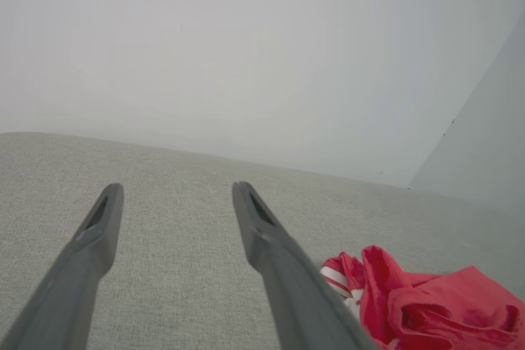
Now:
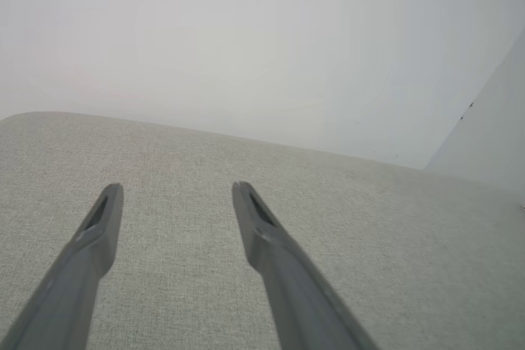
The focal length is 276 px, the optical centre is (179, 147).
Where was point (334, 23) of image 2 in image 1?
[316, 42]
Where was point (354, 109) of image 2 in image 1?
[337, 127]
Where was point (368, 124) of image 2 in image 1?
[352, 141]
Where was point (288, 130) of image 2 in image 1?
[273, 148]
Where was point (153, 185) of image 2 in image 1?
[129, 218]
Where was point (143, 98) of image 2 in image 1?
[124, 117]
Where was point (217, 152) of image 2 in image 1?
[199, 176]
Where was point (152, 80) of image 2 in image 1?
[134, 99]
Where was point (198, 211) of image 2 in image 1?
[178, 248]
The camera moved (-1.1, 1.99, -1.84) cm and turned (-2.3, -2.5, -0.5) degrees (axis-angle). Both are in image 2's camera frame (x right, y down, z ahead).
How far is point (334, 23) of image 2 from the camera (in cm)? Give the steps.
Same point in image 1: (316, 42)
Lens distortion: small
With the camera's turn undone = (316, 42) rotated by (2.3, 2.5, 0.5) degrees = (335, 28)
Disparity in y = 28 - 23 = 5 px, too small to triangulate
Depth ≈ 55.5 cm
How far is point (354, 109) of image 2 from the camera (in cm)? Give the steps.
Same point in image 1: (337, 127)
Lens distortion: small
With the camera's turn undone = (337, 127) rotated by (2.3, 2.5, 0.5) degrees = (354, 117)
Disparity in y = 117 - 109 = 8 px, too small to triangulate
Depth ≈ 65.5 cm
